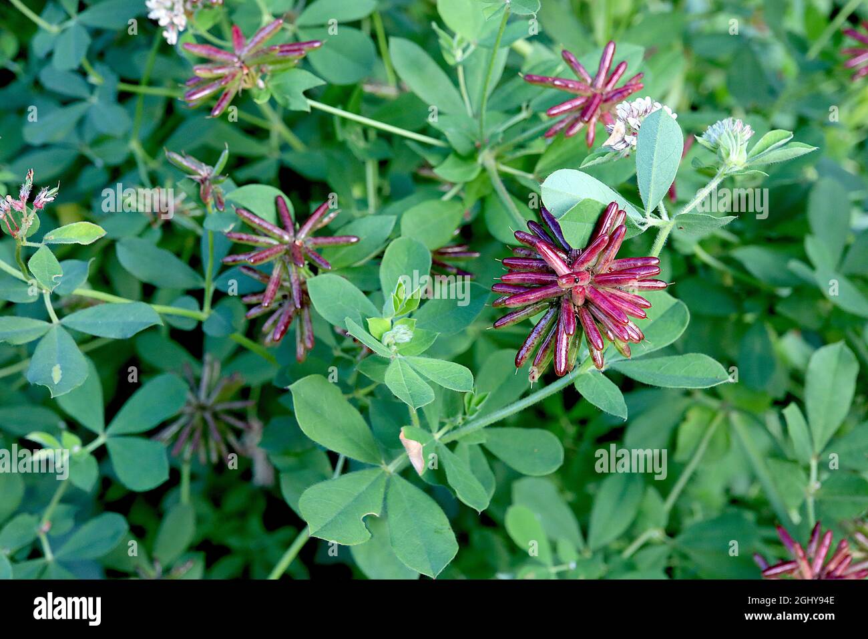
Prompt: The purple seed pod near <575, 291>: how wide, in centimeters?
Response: 3.0cm

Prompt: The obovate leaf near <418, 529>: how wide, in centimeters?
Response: 1.1cm

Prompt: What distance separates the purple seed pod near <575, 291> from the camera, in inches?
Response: 7.0in

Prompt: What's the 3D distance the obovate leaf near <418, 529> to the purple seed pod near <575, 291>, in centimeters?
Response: 5.5cm

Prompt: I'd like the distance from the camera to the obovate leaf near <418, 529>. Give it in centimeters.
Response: 19.7cm

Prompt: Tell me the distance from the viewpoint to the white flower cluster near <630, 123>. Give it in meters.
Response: 0.189m

